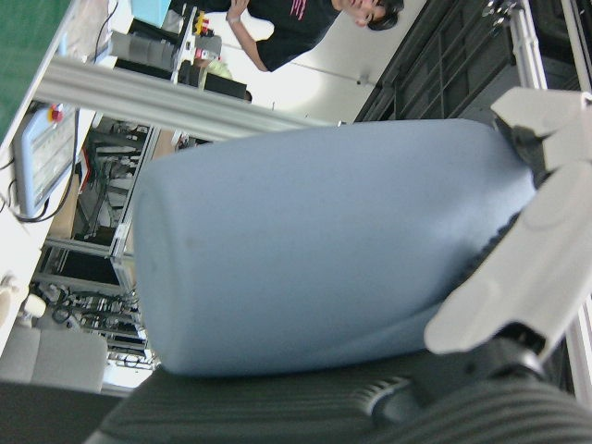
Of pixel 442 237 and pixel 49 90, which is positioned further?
pixel 49 90

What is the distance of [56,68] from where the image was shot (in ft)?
1.859

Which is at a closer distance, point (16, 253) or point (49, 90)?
point (49, 90)

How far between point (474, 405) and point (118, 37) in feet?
4.620

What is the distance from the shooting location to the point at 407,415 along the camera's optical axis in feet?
0.275

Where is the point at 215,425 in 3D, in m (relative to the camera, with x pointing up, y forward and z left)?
(-0.041, 0.087, 0.017)

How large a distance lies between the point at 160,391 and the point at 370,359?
50 millimetres

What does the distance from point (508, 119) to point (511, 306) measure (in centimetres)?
5.6

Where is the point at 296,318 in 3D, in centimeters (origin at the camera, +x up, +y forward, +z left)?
(-2.5, 11.5, 0.0)

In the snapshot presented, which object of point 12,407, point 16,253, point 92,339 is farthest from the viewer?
point 92,339

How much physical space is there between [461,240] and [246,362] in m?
0.058

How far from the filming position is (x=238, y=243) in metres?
0.114

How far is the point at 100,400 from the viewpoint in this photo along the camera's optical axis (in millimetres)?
530

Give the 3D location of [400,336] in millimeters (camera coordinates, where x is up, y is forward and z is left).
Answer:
(-26, 102, -24)

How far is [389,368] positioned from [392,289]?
2.0 cm

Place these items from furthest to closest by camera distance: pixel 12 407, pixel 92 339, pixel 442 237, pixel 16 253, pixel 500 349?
pixel 92 339 > pixel 16 253 > pixel 12 407 > pixel 442 237 > pixel 500 349

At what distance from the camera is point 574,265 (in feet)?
0.283

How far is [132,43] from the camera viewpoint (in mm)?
1245

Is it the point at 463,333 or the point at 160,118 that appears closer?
the point at 463,333

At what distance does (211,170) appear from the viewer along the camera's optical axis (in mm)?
116

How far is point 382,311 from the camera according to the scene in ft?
0.340

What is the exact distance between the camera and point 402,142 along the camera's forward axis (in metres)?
0.115
